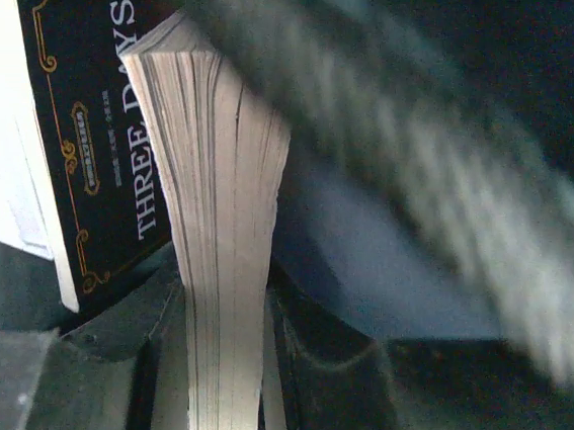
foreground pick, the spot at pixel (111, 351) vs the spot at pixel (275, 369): spot at pixel (111, 351)
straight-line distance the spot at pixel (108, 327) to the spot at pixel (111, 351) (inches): 0.6
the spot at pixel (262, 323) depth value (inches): 4.5
